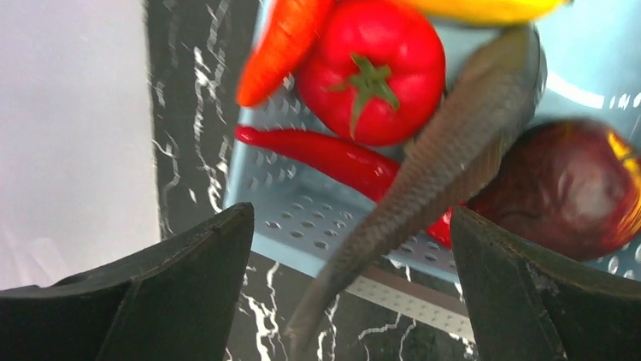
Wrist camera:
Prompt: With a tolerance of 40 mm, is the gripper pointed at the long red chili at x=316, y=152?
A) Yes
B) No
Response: A

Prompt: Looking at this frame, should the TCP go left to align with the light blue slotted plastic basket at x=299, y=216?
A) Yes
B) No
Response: A

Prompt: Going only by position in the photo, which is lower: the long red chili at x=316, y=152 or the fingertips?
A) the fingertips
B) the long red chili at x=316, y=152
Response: A

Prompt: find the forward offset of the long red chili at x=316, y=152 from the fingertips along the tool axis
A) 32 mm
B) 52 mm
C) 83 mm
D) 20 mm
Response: B

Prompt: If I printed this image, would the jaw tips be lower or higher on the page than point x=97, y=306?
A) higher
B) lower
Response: A

